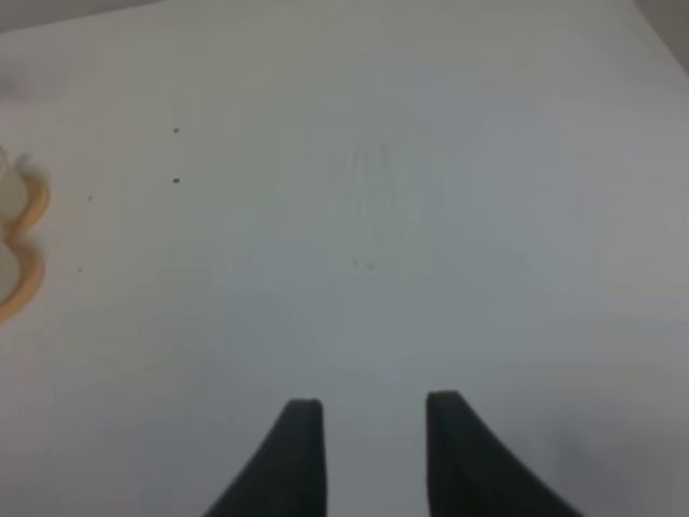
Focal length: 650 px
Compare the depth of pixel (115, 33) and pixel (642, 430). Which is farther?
pixel (115, 33)
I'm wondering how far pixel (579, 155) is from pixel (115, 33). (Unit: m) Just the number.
0.420
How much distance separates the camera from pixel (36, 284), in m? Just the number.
0.420
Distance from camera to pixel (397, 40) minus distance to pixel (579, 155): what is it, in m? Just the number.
0.099
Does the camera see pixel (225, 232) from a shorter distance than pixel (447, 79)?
yes
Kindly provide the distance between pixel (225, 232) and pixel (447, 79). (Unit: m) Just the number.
0.217
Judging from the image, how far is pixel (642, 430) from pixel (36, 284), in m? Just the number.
0.399
